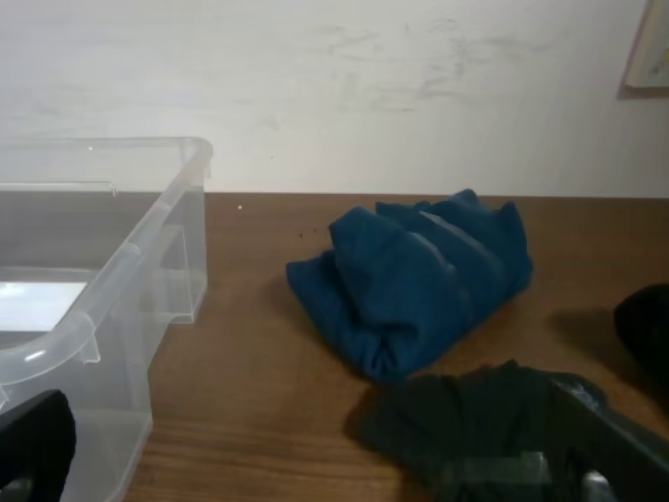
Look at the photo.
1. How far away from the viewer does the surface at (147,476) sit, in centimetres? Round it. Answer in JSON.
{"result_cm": 26}
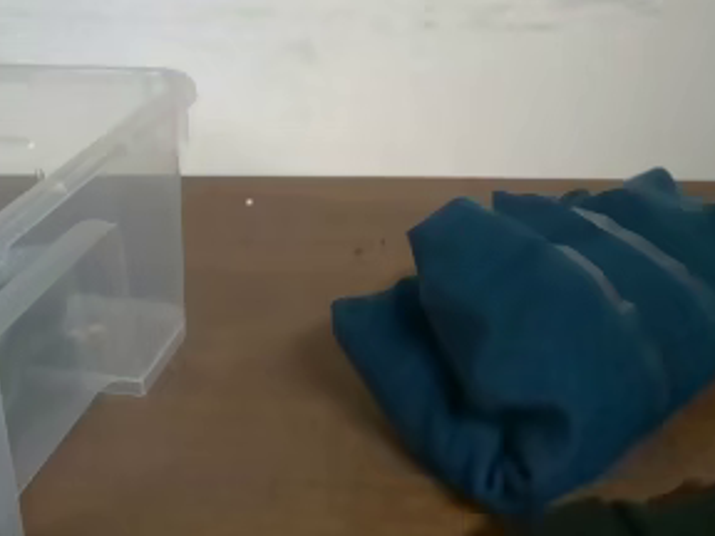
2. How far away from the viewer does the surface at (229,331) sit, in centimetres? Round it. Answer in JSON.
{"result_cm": 44}
